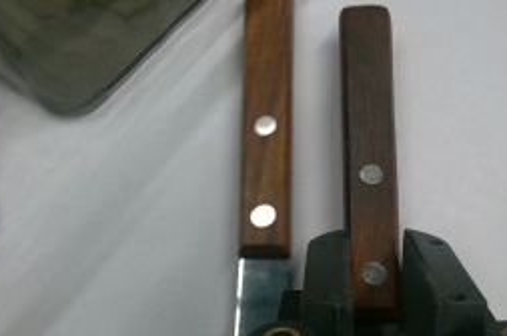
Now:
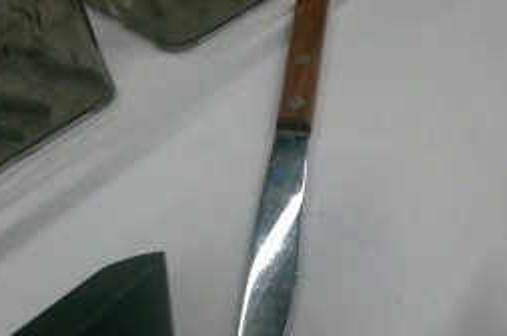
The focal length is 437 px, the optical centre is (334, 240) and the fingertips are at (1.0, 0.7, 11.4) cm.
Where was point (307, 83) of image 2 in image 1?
[276, 171]
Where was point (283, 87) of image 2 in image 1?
[241, 183]
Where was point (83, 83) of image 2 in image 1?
out of view
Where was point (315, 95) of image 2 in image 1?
[290, 185]
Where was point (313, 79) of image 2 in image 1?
[284, 161]
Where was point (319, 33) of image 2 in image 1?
[285, 69]
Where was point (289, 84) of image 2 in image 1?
[249, 178]
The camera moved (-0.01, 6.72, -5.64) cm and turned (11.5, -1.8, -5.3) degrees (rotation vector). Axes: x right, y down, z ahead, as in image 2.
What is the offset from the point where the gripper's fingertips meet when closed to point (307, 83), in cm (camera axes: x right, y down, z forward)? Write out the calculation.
Same point in image 1: (276, 171)
Lens distortion: small
Corrected for the turn = (276, 171) rotated by (-11.5, 1.8, 5.3) degrees = (293, 255)
Parallax in y = 255 - 83 = 172 px
Pixels from centre = 255 - 240 = 15 px
Depth = (focal length * move down - pixels from centre * move ahead) / parallax = (437 * 6.72 - 15 * (-5.64)) / 172 = (2936.64 - (-84.6)) / 172 = 3021.24 / 172 = 17.6 cm
Right of the camera = (x - centre x) * depth / focal length = (307 - 334) * 17.6 / 437 = -1.1 cm
Down from the camera = (y - centre y) * depth / focal length = (83 - 240) * 17.6 / 437 = -6.3 cm
Offset = (right, down, depth) - fingertips = (-1.1, -6.3, 17.6) - (1.0, 0.7, 11.4) = (-2.1, -7.0, 6.2) cm
Between the fingers? no
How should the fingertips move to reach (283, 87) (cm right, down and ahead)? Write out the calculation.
Same point in image 1: (241, 183)
Lens distortion: small
Corrected for the turn = (241, 183) rotated by (-11.5, 1.8, 5.3) degrees = (257, 263)
Parallax in y = 263 - 87 = 176 px
Pixels from centre = 263 - 240 = 23 px
Depth = (focal length * move down - pixels from centre * move ahead) / parallax = (437 * 6.72 - 23 * (-5.64)) / 176 = (2936.64 - (-129.72)) / 176 = 3066.36 / 176 = 17.4 cm
Right of the camera = (x - centre x) * depth / focal length = (283 - 334) * 17.4 / 437 = -2.0 cm
Down from the camera = (y - centre y) * depth / focal length = (87 - 240) * 17.4 / 437 = -6.1 cm
Offset = (right, down, depth) - fingertips = (-2.0, -6.1, 17.4) - (1.0, 0.7, 11.4) = (-3.0, -6.8, 6.0) cm
Between the fingers? no
